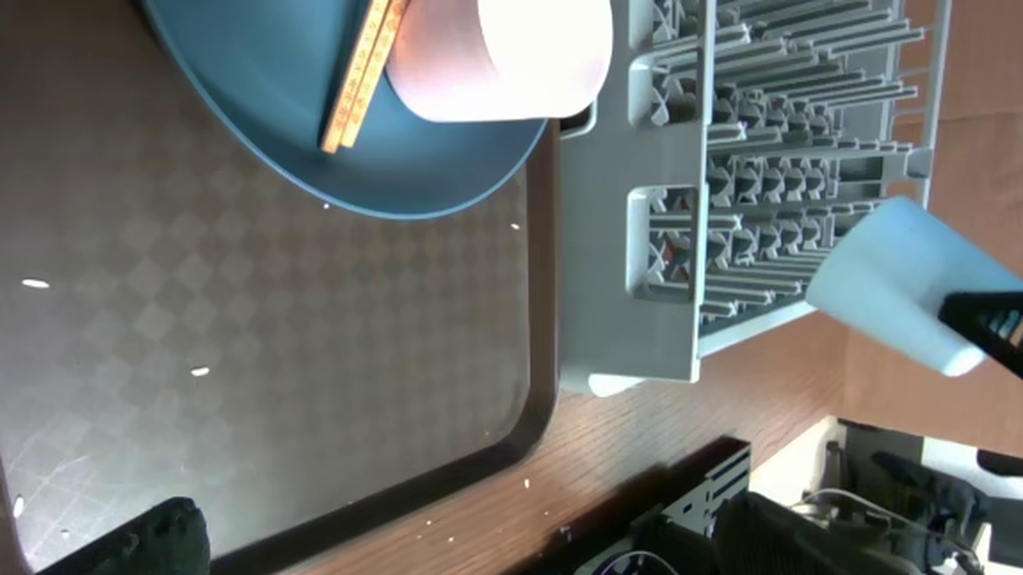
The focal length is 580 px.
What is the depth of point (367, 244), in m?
0.287
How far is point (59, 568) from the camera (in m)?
0.069
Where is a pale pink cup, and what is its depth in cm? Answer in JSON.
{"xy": [495, 59], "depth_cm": 21.0}
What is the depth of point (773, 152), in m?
0.521
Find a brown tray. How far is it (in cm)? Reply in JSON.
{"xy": [365, 323], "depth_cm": 29.2}
